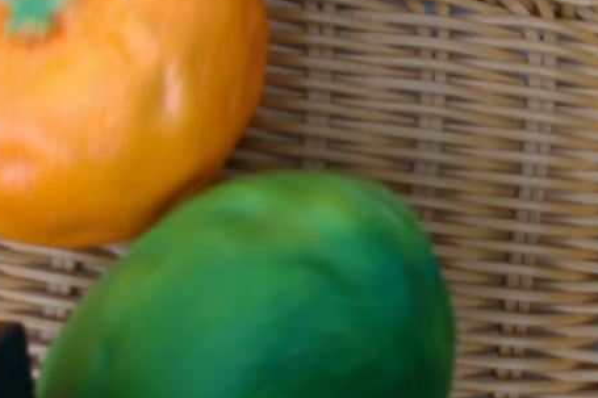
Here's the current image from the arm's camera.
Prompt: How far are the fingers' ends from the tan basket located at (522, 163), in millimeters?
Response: 102 millimetres

